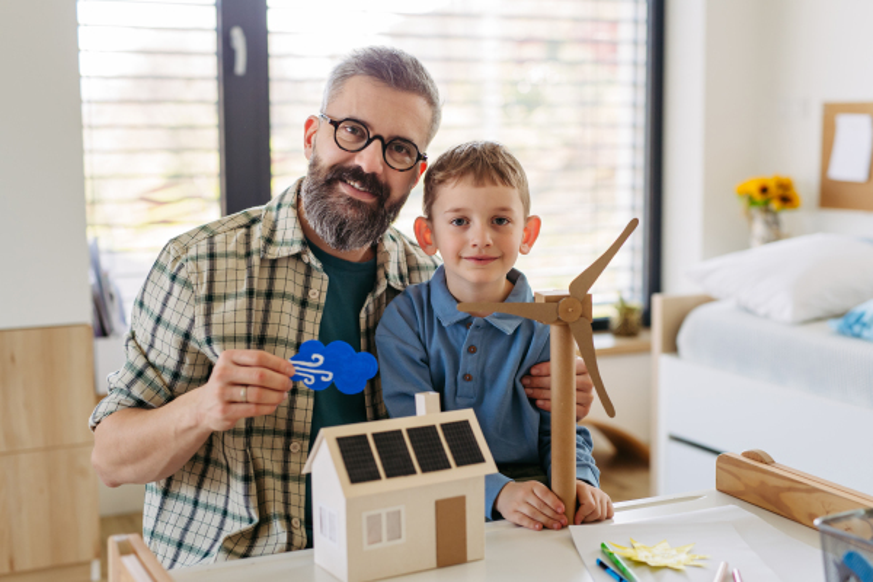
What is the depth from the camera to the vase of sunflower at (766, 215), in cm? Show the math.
Opposite edges: (759, 176), (777, 240)
Physical size across the view ≈ 24.1 cm
Size in the image = √((777 - 759)² + (240 - 176)²) = 66 px
Focal length ≈ 850 px
Depth = focal length · physical size / size in the image = 850 · 24.1 / 66 = 310.4 cm
